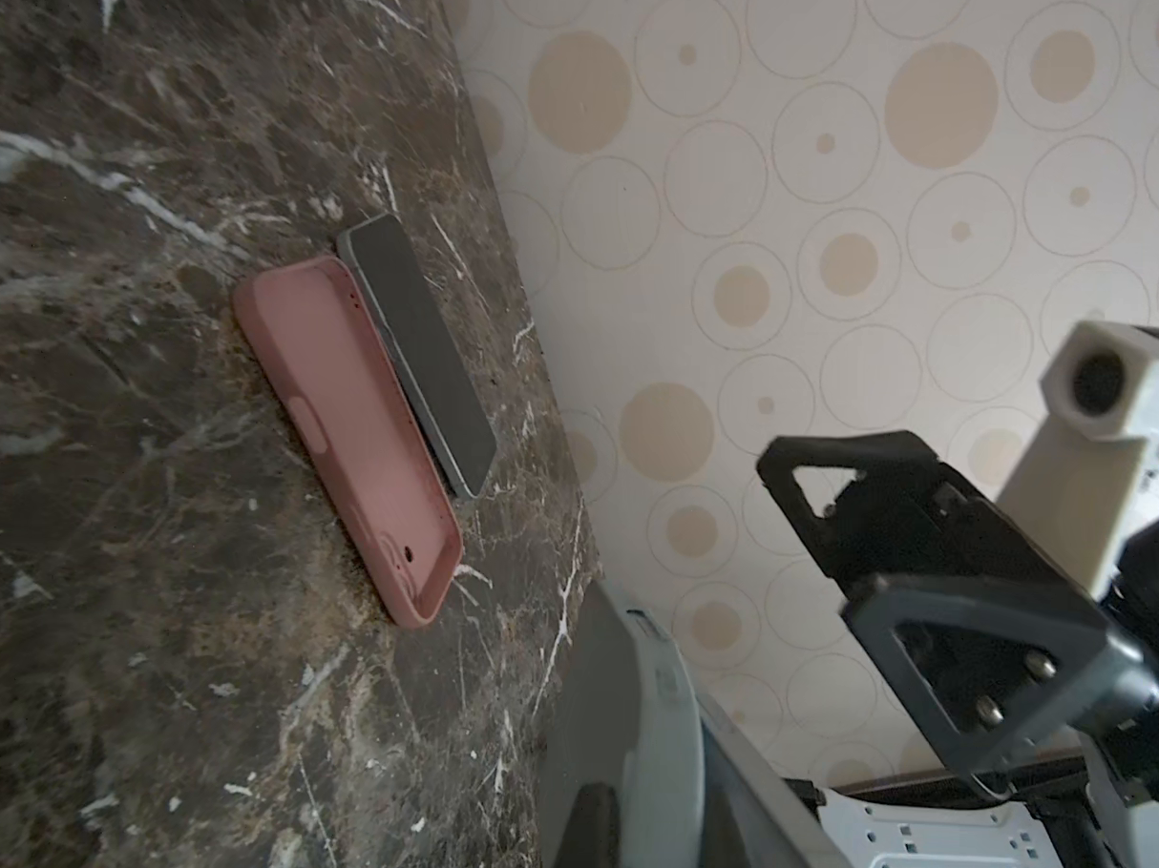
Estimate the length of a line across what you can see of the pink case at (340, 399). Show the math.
Actual size: about 15.2 cm
Opposite edges: (282, 268), (435, 614)
Apparent size = sqrt((435 - 282)^2 + (614 - 268)^2) = 378 px
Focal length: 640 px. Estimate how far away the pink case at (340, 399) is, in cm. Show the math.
Distance = focal length * actual size / apparent size = 640 * 15.2 / 378 = 25.7 cm
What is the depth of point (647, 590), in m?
0.749
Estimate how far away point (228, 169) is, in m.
0.243
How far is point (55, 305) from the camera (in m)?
0.165
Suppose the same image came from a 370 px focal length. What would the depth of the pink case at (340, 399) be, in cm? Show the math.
Distance = focal length * actual size / apparent size = 370 * 15.2 / 378 = 14.9 cm
